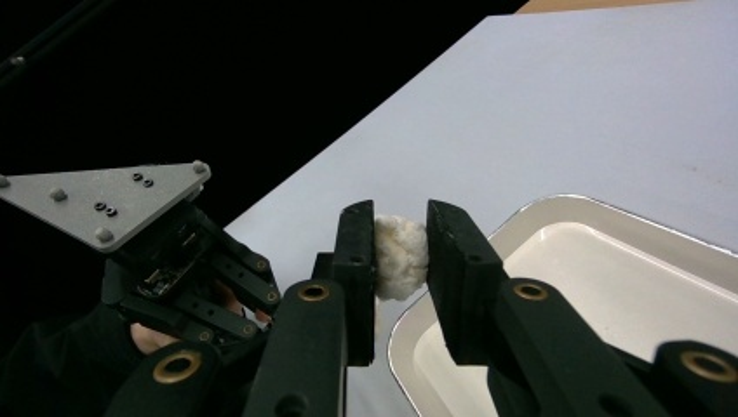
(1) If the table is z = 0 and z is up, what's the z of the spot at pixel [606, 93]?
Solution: 0 centimeters
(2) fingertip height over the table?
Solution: 13 centimeters
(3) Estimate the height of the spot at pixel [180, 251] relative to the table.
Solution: 12 centimeters
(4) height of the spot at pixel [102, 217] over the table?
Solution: 17 centimeters
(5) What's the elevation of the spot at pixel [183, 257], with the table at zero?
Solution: 12 centimeters
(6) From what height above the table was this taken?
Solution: 19 centimeters
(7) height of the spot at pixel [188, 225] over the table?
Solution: 13 centimeters
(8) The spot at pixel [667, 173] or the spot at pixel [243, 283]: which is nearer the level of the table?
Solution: the spot at pixel [667, 173]
